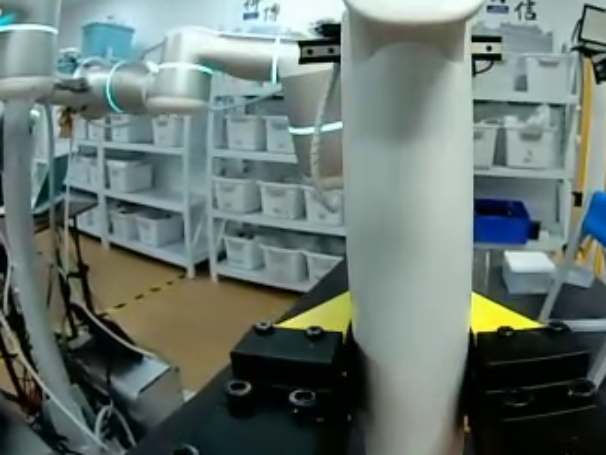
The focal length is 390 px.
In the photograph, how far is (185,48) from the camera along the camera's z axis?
722 millimetres

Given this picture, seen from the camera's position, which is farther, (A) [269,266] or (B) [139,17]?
(B) [139,17]

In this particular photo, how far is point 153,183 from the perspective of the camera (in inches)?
141.45

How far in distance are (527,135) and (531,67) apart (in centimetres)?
40.5

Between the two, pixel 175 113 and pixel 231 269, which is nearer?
pixel 175 113

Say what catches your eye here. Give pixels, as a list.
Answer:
- white pipette [409,240]

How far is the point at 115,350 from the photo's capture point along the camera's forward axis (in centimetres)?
122.4

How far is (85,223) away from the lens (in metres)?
3.635

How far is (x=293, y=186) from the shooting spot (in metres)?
2.453

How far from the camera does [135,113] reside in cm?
84.0

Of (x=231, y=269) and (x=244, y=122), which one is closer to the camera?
(x=244, y=122)

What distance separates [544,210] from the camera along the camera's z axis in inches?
89.29

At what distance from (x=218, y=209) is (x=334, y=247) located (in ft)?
2.824

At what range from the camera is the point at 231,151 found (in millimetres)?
2592

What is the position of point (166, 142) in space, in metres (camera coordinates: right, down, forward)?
(-1.066, -0.584, 2.808)

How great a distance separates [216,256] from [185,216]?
374 millimetres

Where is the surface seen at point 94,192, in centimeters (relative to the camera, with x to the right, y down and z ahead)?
(-212.6, -23.0, 351.6)

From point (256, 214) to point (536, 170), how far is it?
1.771 meters
